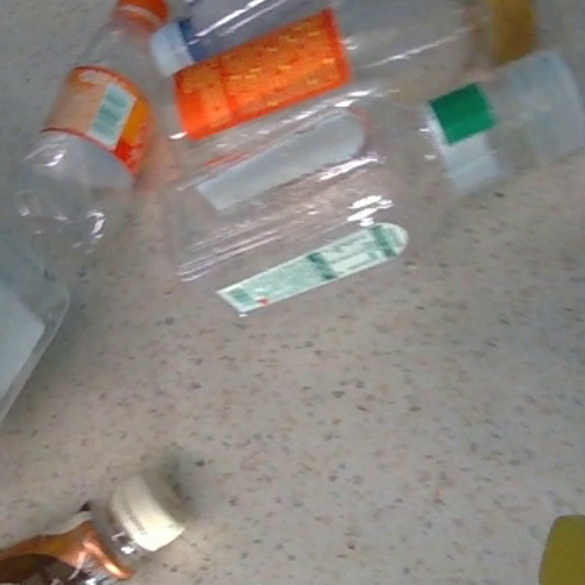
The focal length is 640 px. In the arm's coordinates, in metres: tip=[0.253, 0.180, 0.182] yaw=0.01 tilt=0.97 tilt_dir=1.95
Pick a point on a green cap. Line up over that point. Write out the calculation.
Green cap: at (459, 112)
Spot straight below the gripper: (438, 575)
Error right in the image ≈ 0.040 m
Error up in the image ≈ 0.158 m
Image right, in the arm's axes = (cos(yaw), sin(yaw)) = (cos(0.01), sin(0.01)) = (1.000, 0.010)
Image up, in the arm's axes = (-sin(yaw), cos(yaw)) = (-0.010, 1.000)
Move = error right * image right + error up * image up = 0.040 * (1.000, 0.010) + 0.158 * (-0.010, 1.000) = (0.038, 0.158) m
Goal = tip + move = (0.253, 0.180) + (0.038, 0.158) = (0.291, 0.338) m
Distance to move = sqrt(0.038^2 + 0.158^2) = 0.163 m
Lined up before moving (within 0.02 m)? 0.163 >= 0.02, so no
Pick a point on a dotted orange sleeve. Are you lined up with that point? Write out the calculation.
Dotted orange sleeve: at (259, 72)
Spot straight below the gripper: (438, 575)
Error right in the image ≈ -0.033 m
Error up in the image ≈ 0.197 m
Image right, in the arm's axes = (cos(yaw), sin(yaw)) = (cos(0.01), sin(0.01)) = (1.000, 0.010)
Image up, in the arm's axes = (-sin(yaw), cos(yaw)) = (-0.010, 1.000)
Move = error right * image right + error up * image up = -0.033 * (1.000, 0.010) + 0.197 * (-0.010, 1.000) = (-0.035, 0.197) m
Goal = tip + move = (0.253, 0.180) + (-0.035, 0.197) = (0.218, 0.377) m
Distance to move = sqrt((-0.035)^2 + 0.197^2) = 0.200 m
Lined up (within 0.02 m)? 0.200 >= 0.02, so no
